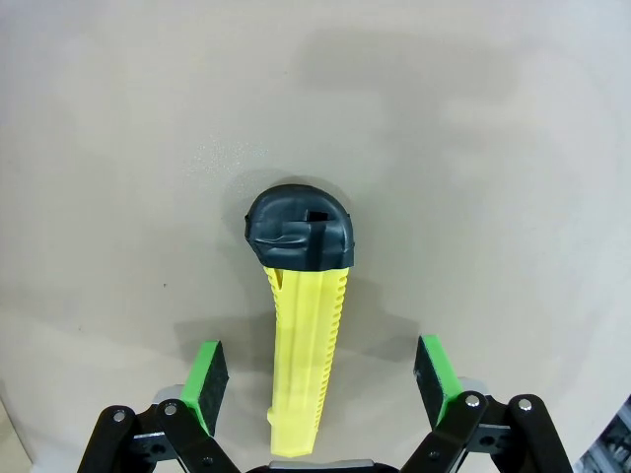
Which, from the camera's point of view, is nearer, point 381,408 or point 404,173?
point 404,173

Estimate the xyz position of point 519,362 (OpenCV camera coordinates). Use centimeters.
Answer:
(10.5, 6.2, 15.8)

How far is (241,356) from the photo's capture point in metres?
0.151

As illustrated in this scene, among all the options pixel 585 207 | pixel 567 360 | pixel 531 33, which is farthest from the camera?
pixel 567 360

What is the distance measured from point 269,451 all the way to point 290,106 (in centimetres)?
17.6

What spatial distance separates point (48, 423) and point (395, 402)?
0.234 m

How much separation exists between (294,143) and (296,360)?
84mm

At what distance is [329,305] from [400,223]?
1.58 inches

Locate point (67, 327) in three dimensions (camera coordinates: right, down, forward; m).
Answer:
(-0.125, 0.043, 0.146)

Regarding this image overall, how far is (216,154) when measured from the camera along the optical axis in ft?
0.392

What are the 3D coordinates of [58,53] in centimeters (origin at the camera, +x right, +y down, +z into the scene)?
(-10.3, -7.6, 10.1)

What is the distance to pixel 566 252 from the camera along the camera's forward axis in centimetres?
13.6

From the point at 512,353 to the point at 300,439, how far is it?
0.382 ft

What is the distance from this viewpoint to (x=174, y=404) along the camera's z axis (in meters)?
0.095

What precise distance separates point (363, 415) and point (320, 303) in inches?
3.13

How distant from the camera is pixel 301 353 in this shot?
137mm

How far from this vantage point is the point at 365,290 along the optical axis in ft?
0.459

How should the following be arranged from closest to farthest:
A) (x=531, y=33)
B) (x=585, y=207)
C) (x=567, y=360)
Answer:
(x=531, y=33)
(x=585, y=207)
(x=567, y=360)

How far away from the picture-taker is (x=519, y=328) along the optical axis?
15.0 cm

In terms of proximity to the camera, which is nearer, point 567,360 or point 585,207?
point 585,207

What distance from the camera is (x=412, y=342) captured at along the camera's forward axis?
0.150 metres

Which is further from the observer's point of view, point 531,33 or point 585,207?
point 585,207

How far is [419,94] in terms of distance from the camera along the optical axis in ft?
0.371
